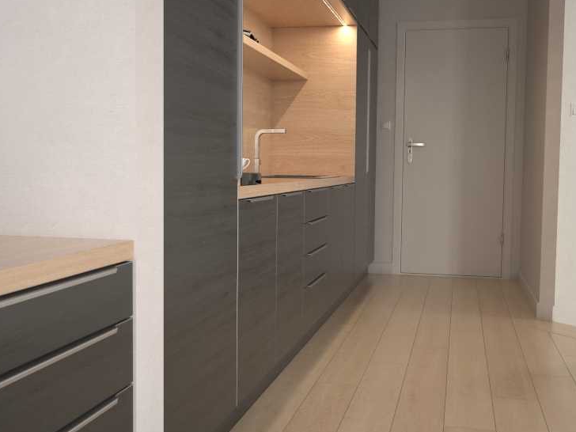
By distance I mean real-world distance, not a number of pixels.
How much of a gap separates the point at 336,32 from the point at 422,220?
1914 mm

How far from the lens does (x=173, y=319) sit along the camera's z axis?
1.80 m

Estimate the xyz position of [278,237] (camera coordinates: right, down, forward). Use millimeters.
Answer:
(-37, 88, 2830)

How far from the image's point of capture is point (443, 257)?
19.4 feet

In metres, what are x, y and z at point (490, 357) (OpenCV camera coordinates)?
(0.99, 0.69, 3.41)

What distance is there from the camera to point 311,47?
4.83 m

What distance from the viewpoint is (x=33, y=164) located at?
1622 mm

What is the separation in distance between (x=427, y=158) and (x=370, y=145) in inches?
23.2

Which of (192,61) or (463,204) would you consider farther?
(463,204)

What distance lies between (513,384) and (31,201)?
2191mm

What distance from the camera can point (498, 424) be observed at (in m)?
2.52

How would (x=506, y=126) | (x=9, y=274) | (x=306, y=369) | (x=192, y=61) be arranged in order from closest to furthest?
(x=9, y=274) < (x=192, y=61) < (x=306, y=369) < (x=506, y=126)

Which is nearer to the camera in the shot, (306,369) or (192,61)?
(192,61)

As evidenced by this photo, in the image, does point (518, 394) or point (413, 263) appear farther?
point (413, 263)

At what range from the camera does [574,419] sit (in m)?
2.58

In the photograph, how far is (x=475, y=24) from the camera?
5718mm

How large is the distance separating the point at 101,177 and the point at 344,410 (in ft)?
4.89

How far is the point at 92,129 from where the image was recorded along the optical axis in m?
1.58

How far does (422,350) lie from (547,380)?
658 millimetres

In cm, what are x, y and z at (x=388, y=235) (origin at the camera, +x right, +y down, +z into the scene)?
(86, 17, 601)

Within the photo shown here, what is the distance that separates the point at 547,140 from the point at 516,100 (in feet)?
5.17

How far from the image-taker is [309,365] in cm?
324

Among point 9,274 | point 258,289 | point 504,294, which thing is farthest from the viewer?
point 504,294
